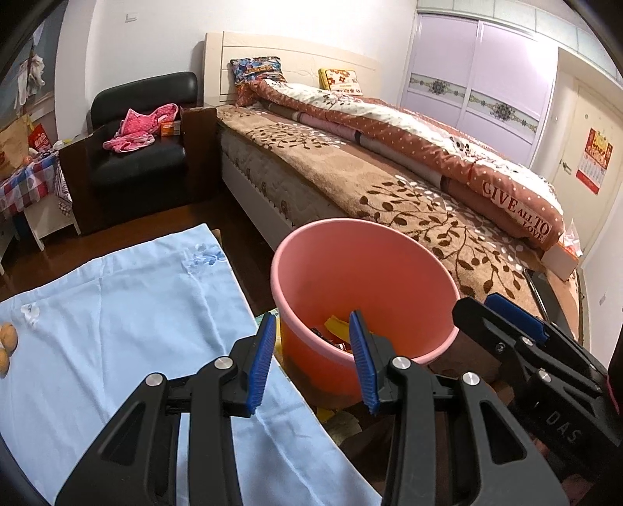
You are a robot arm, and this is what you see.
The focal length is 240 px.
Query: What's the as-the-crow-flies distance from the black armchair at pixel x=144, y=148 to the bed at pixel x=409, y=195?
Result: 1259mm
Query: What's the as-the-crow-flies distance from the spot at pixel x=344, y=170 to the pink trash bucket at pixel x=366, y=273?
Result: 284mm
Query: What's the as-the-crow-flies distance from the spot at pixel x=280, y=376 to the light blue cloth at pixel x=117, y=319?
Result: 191mm
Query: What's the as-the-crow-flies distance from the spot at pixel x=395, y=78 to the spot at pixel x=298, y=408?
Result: 3072mm
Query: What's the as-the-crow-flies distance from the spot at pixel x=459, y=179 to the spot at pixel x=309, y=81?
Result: 1783mm
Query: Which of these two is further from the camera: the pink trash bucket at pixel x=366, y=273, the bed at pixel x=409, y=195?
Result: the bed
